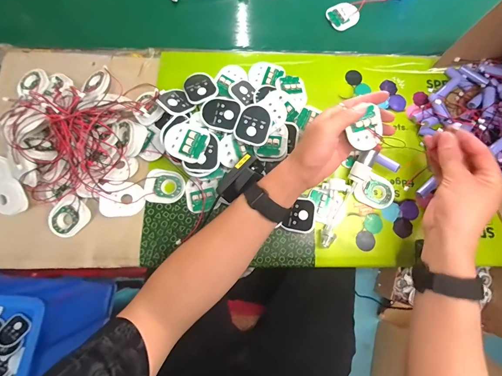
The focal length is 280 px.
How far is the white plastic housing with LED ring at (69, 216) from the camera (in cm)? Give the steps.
Edges: (51, 232), (84, 202)
Real size: about 6.1 cm
Size in the image = sqrt((84 - 51)^2 + (232 - 202)^2) = 45 px
Depth = focal length * real size / size in the image = 280 * 6.1 / 45 = 38.0 cm
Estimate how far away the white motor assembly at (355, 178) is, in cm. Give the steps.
Edges: (371, 149), (322, 247)
Real size: about 15.9 cm
Size in the image = sqrt((371 - 322)^2 + (247 - 149)^2) = 110 px
Depth = focal length * real size / size in the image = 280 * 15.9 / 110 = 40.5 cm
